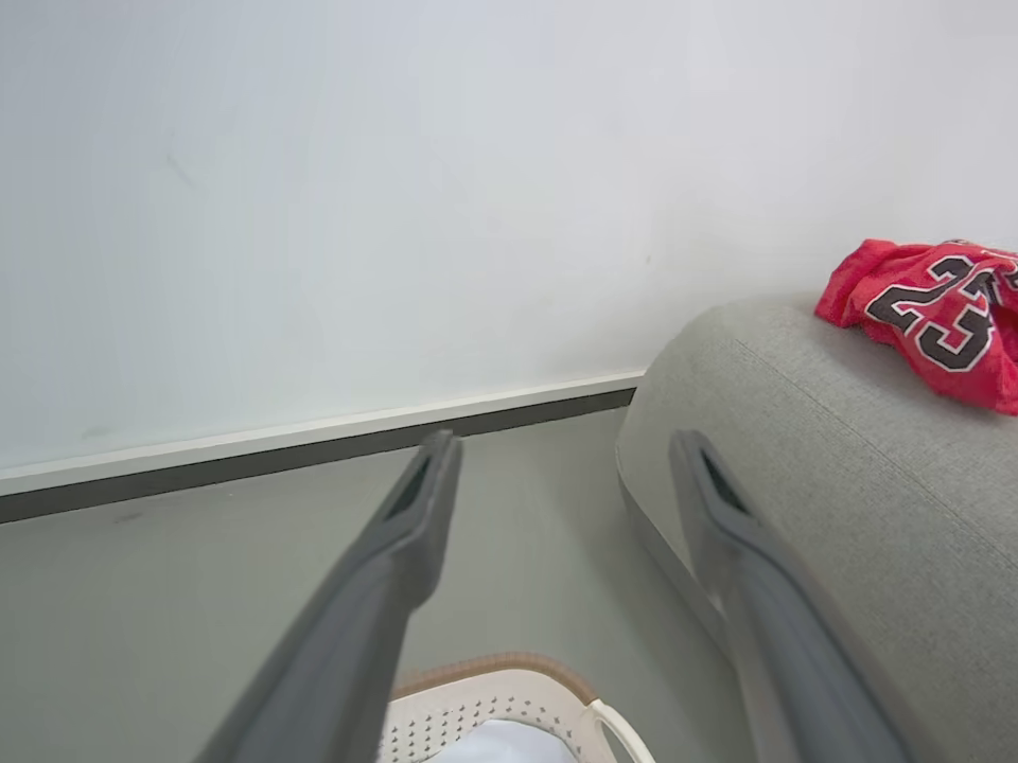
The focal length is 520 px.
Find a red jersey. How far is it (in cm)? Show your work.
Position in the image: (947, 319)
Endpoints: (940, 394), (982, 246)
Span in the image = √((982 − 940)² + (394 − 246)²) = 154 px
Physical span ≈ 11.5 cm
Distance = focal length × physical span / span in the image = 520 × 11.5 / 154 = 38.8 cm
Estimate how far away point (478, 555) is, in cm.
62.3
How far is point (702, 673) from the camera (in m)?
0.566
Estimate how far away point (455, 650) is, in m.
0.531
